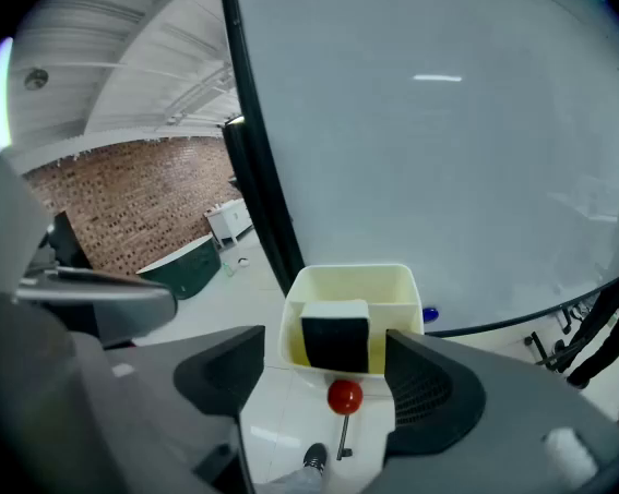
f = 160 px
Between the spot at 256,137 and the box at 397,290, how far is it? approximately 20.1 cm
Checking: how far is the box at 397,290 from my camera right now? approximately 15.3 cm
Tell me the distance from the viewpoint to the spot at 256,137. approximately 13.0 cm
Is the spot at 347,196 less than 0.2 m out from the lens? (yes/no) yes
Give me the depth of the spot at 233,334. approximately 6.8 cm
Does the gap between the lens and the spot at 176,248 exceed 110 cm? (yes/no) yes
